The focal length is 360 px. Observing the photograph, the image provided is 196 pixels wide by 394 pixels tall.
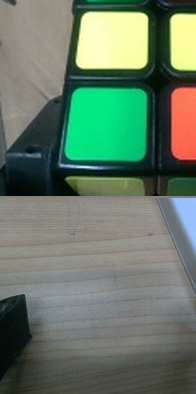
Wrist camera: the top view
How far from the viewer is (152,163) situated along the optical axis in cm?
6.7

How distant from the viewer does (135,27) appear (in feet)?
0.27

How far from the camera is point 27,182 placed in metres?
0.07

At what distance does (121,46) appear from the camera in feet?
0.26

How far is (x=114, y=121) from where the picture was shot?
0.07 metres

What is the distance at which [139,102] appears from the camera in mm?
73

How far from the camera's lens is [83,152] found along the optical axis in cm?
7.1

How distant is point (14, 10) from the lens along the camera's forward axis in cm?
14.2

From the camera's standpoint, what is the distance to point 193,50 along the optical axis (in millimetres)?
76

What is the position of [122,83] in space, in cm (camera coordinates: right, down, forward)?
(0.5, -0.3, 7.5)
